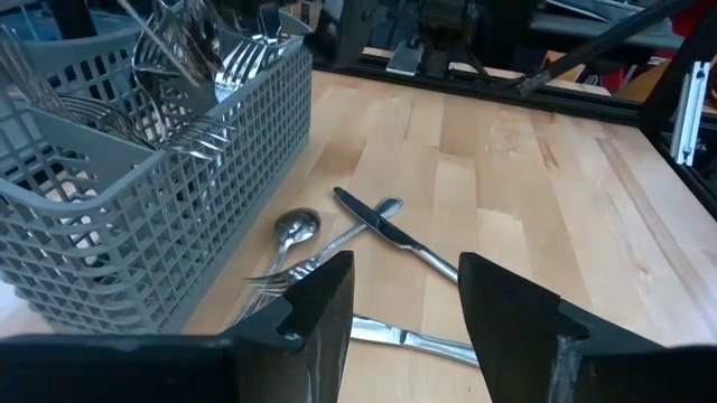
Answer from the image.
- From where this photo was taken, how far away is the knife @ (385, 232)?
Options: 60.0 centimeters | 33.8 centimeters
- 33.8 centimeters
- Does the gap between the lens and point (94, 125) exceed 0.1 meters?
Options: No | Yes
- Yes
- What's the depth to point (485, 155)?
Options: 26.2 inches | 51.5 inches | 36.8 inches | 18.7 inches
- 18.7 inches
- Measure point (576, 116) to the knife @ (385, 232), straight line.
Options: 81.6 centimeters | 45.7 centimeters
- 45.7 centimeters
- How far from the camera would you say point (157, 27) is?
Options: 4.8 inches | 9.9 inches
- 9.9 inches
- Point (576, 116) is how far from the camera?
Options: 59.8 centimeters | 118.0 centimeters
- 59.8 centimeters
